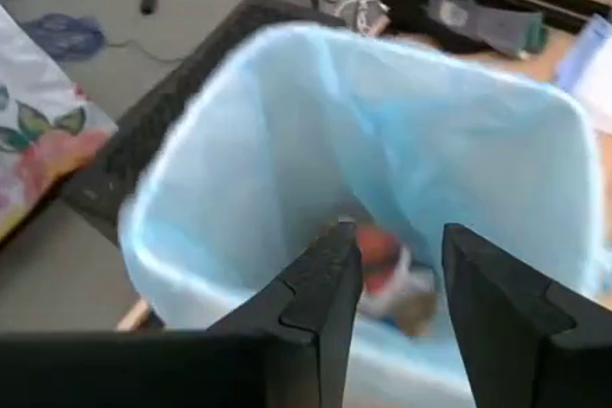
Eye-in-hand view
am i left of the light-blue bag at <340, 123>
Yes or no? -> No.
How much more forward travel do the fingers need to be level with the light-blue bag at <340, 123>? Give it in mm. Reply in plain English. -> 238 mm in the pointing direction.
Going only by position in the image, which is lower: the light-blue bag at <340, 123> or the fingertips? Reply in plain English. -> The fingertips are lower in the image.
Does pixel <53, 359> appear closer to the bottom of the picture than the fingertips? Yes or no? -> Yes.
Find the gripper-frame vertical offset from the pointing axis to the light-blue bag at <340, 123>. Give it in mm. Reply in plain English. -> It's 29 mm down in the gripper's frame.
